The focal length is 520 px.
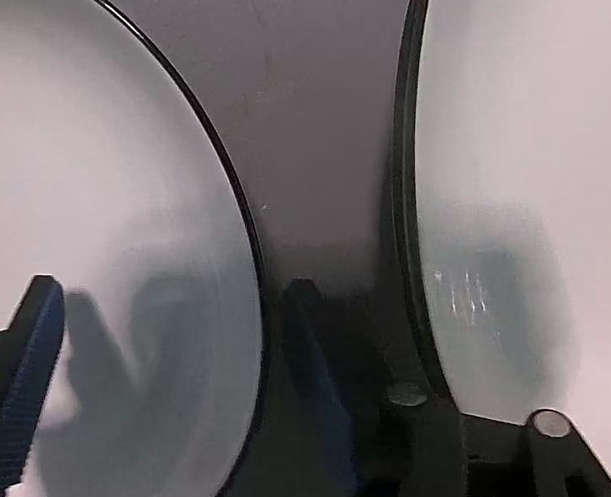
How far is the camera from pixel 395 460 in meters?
0.07

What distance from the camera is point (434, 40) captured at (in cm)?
8.2

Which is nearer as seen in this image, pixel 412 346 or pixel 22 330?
pixel 22 330

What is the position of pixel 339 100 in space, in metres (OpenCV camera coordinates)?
(0.008, -0.032, 0.114)

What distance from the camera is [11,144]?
4.22 inches

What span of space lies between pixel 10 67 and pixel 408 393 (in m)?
0.10

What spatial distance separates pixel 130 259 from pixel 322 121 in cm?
5.3

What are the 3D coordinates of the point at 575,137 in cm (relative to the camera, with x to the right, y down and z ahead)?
(6.4, -2.2, 10.7)

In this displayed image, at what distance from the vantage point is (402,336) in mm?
128

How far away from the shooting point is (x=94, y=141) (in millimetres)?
104

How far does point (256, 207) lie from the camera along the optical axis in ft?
0.39

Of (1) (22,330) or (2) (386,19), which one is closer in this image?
(1) (22,330)

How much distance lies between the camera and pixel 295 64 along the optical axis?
112 millimetres

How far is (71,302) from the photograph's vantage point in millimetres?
119

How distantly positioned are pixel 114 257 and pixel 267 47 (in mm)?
59

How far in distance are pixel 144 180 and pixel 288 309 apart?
0.04 m

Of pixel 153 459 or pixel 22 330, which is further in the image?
pixel 153 459

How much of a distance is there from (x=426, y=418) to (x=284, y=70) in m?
0.08

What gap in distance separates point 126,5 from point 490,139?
0.286 feet

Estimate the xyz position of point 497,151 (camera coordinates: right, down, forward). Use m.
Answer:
(0.041, -0.018, 0.104)

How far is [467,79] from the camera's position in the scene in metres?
0.09
